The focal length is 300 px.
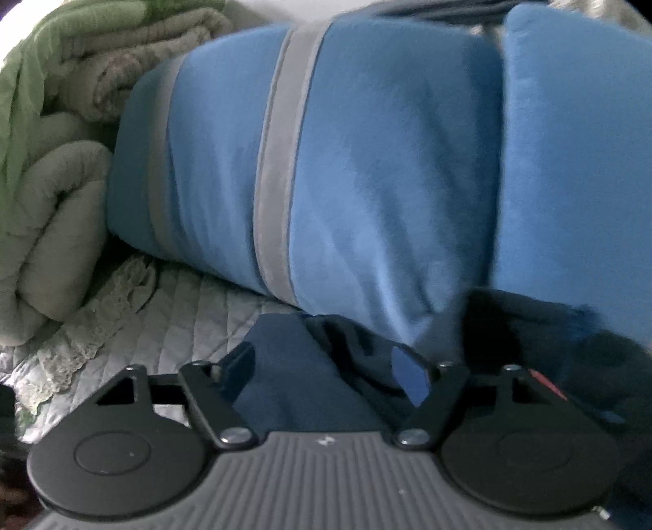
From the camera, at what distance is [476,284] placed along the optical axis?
0.695ft

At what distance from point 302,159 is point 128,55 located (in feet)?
1.608

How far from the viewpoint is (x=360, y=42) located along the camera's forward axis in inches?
7.88

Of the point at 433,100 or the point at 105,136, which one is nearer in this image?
the point at 433,100

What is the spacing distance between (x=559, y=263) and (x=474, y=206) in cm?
7.6

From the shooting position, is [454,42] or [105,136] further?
[105,136]

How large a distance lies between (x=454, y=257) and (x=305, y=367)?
5.17 inches

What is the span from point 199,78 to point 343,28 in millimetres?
179

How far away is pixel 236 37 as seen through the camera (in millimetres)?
262

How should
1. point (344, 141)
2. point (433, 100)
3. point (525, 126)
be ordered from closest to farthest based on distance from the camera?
1. point (525, 126)
2. point (433, 100)
3. point (344, 141)

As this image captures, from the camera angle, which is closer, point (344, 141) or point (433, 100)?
point (433, 100)

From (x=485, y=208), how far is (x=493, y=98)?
9.0 cm

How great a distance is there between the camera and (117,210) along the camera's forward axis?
40.8 cm

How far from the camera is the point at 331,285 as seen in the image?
26.5 centimetres

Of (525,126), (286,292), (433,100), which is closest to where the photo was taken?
(525,126)

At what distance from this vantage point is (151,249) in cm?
41.4

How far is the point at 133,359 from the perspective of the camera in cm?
30.9

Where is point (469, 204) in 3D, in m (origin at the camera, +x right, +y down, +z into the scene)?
(0.106, -0.050, 0.198)

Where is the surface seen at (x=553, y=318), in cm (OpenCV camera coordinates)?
(15.6, 3.0, 16.0)

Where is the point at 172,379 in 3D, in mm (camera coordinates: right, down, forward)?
(-48, 33, 83)

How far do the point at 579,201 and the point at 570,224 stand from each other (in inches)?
0.67

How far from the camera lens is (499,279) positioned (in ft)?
0.674

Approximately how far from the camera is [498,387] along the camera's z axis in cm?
7.2
